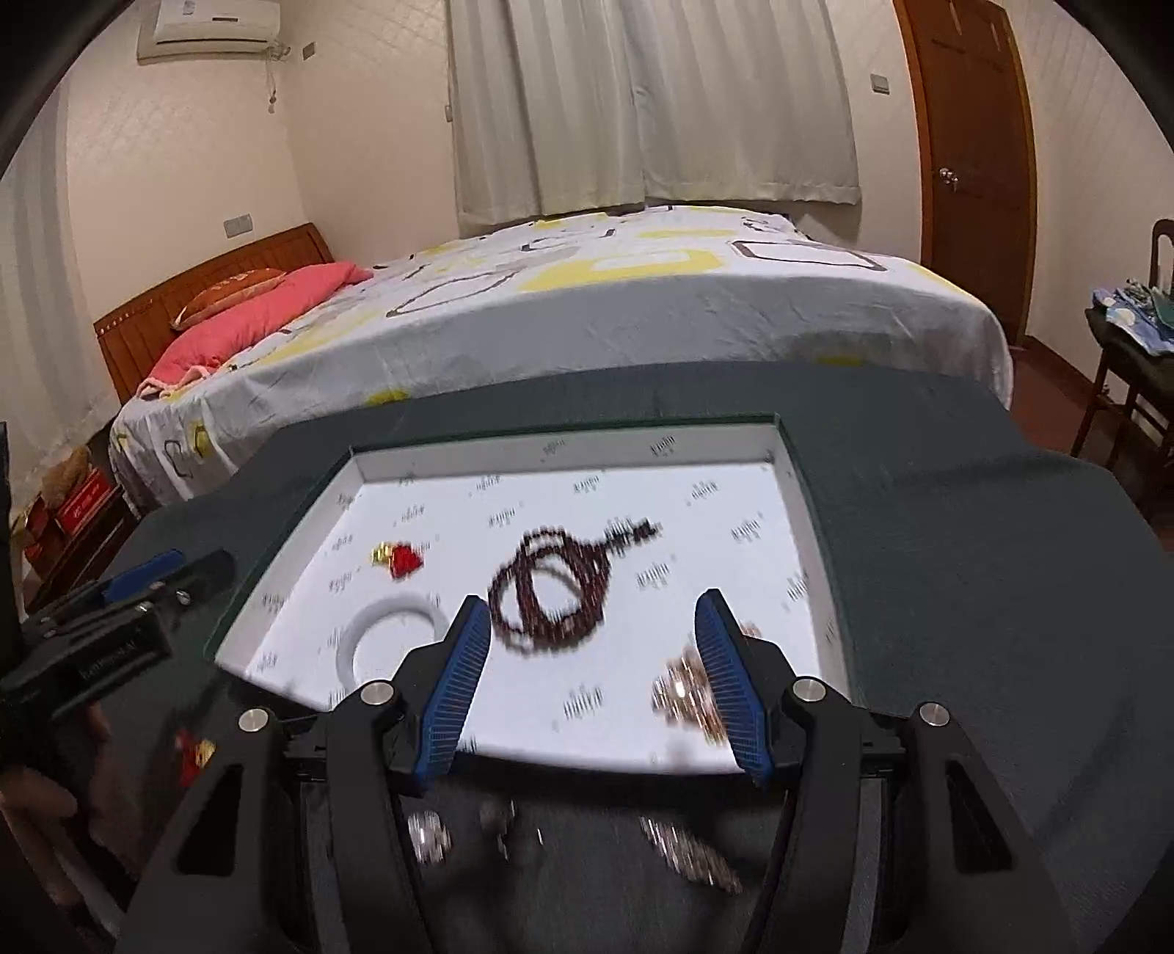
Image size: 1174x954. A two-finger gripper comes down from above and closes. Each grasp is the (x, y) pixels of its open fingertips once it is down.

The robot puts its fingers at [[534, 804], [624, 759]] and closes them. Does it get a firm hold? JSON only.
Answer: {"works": false, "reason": "slips"}

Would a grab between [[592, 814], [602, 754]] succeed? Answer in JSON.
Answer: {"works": true}

